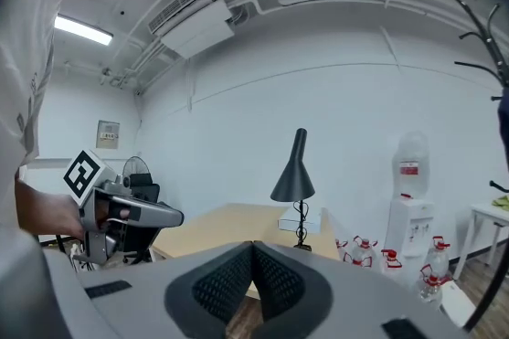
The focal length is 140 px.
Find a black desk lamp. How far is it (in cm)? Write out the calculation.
Location: (294, 186)
Opposite edges: (275, 187), (315, 190)
Size in pixels = √((315 − 275)² + (190 − 187)²) = 40 px
True size ≈ 12.6 cm
Distance = focal length × true size / size in pixels = 140 × 12.6 / 40 = 44.1 cm
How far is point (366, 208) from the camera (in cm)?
101.9
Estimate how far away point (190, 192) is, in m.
1.834
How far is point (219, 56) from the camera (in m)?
1.632
